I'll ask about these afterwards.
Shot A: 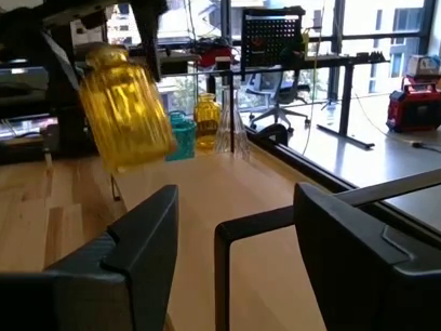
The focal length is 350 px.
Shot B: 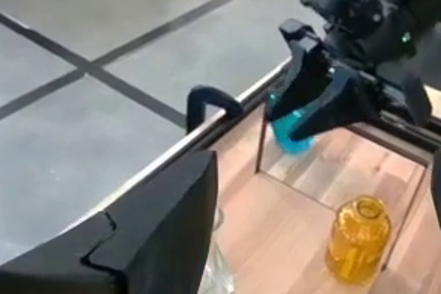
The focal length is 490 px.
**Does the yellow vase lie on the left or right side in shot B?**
right

